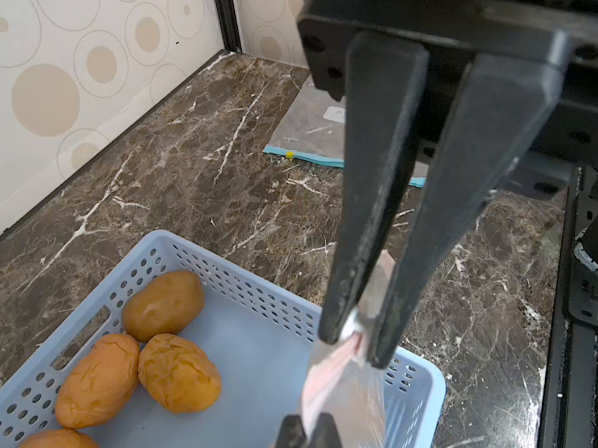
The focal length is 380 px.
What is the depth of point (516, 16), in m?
0.10
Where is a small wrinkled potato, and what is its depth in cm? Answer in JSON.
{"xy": [165, 305], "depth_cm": 40.7}
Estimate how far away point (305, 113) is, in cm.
69.2
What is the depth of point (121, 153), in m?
0.66
